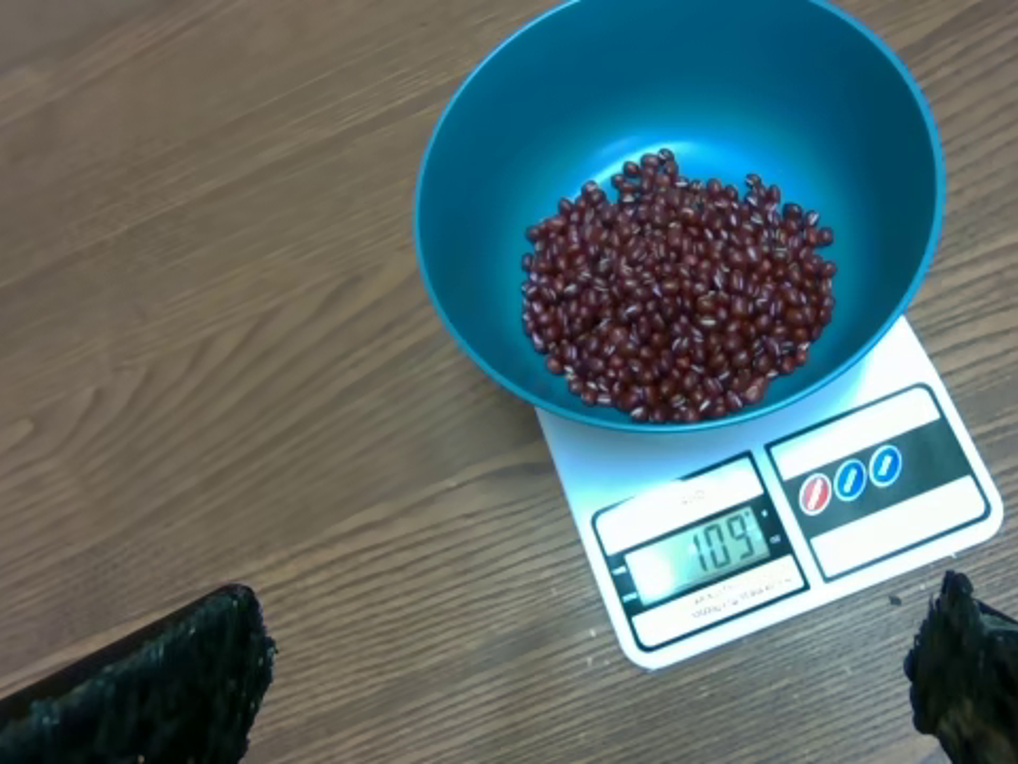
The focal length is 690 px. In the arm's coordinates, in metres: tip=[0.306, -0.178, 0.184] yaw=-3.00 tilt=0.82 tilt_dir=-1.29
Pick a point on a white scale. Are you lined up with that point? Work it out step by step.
White scale: pixel (751, 518)
Spot straight below the gripper: (667, 636)
Gap right in the image ≈ 0.033 m
Gap up in the image ≈ 0.043 m
Image right, in the arm's axes = (cos(yaw), sin(yaw)) = (cos(-3.00), sin(-3.00)) = (-0.990, -0.141)
Image up, in the arm's axes = (-sin(yaw), cos(yaw)) = (0.141, -0.990)
Move = gap right · image right + gap up · image up = 0.033 · (-0.990, -0.141) + 0.043 · (0.141, -0.990) = (-0.027, -0.047) m
New position = tip + move = (0.306, -0.178) + (-0.027, -0.047) = (0.279, -0.225) m
Distance to move = √((-0.027)² + (-0.047)²) = 0.054 m
Lined up (within 0.02 m)? 0.054 ≥ 0.02, so no
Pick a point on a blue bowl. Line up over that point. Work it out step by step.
Blue bowl: pixel (760, 85)
Spot straight below the gripper: (667, 636)
Gap right in the image ≈ 0.044 m
Gap up in the image ≈ 0.202 m
Image right, in the arm's axes = (cos(yaw), sin(yaw)) = (cos(-3.00), sin(-3.00)) = (-0.990, -0.141)
Image up, in the arm's axes = (-sin(yaw), cos(yaw)) = (0.141, -0.990)
Move = gap right · image right + gap up · image up = 0.044 · (-0.990, -0.141) + 0.202 · (0.141, -0.990) = (-0.015, -0.206) m
New position = tip + move = (0.306, -0.178) + (-0.015, -0.206) = (0.291, -0.384) m
Distance to move = √((-0.015)² + (-0.206)²) = 0.207 m
Lined up to begin with (within 0.02 m)? 0.207 ≥ 0.02, so no
